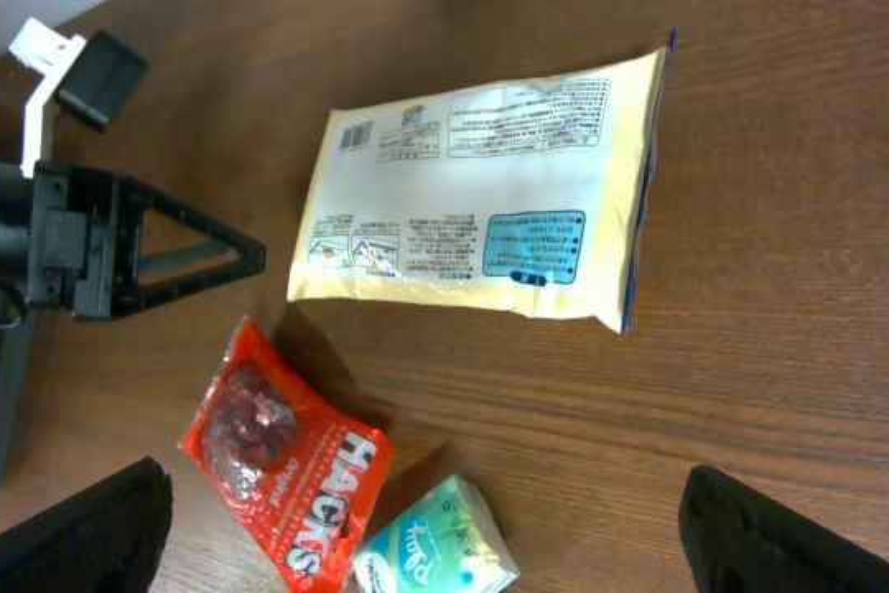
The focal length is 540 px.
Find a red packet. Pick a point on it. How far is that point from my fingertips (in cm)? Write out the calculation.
Where the fingertips would meet: pixel (422, 491), depth ≈ 9.5 cm
Red packet: pixel (293, 462), depth ≈ 30.8 cm
Forward = object depth − fingertip depth = 30.8 − 9.5 = 21.3 cm
Right of the fingertips ≈ -7.5 cm
Down from the fingertips ≈ 6.2 cm
Total distance = √(forward² + right² + down²) = √(21.3² + (-7.5)² + 6.2²) = 23.4 cm
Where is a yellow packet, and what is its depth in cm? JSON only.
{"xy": [473, 211], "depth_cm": 27.8}
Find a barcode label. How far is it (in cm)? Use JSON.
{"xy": [356, 134], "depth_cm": 33.3}
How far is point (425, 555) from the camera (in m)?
0.249
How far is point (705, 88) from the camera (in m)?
0.258
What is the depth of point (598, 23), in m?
0.292
